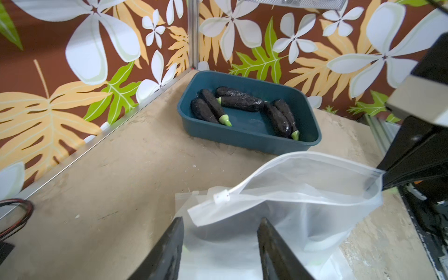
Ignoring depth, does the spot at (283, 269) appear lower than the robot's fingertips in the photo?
Yep

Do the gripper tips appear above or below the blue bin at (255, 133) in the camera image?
Below

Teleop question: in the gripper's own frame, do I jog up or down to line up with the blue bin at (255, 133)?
Down

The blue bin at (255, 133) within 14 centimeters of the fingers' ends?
Nope

